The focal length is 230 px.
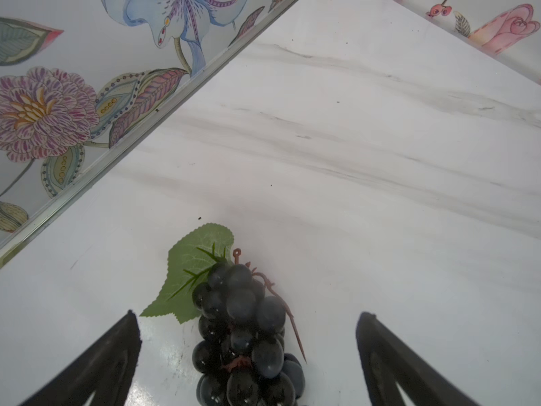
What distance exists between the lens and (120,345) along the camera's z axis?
0.255 ft

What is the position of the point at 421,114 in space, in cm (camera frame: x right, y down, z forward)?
(17.0, -9.5, 27.6)

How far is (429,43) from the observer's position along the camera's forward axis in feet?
1.03

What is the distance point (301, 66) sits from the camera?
27.3 cm

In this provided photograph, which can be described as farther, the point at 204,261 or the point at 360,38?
the point at 360,38

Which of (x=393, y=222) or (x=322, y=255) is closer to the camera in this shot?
(x=322, y=255)

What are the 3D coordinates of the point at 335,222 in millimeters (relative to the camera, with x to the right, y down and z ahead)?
(60, 17, 222)

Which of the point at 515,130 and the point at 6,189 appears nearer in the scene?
the point at 6,189

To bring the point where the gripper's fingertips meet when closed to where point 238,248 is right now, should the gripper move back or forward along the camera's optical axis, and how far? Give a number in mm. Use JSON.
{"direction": "forward", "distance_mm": 105}

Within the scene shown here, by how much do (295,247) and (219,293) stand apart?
0.09 meters

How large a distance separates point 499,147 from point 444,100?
0.244 feet

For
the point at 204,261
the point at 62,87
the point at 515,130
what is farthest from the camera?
the point at 515,130

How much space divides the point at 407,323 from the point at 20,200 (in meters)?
0.38

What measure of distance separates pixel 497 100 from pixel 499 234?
162mm

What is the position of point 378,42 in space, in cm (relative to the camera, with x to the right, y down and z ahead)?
(13.7, -19.2, 30.2)

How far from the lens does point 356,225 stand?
0.735 feet

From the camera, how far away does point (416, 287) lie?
0.705 ft

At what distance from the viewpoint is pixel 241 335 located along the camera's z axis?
126 mm

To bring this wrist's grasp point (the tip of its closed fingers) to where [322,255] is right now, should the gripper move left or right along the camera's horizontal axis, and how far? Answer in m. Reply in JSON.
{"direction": "right", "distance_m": 0.054}

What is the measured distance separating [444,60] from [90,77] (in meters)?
0.41

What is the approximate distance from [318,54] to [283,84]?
6.5cm

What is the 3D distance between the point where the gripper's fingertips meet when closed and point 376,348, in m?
0.05

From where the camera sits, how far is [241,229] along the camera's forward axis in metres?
0.21

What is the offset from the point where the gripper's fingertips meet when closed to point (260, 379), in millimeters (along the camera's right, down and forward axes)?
(3, 43, 32)

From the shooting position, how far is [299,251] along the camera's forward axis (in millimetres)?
208

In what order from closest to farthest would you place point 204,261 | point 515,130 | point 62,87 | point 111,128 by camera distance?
point 204,261 < point 62,87 < point 111,128 < point 515,130

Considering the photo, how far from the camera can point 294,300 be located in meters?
0.20
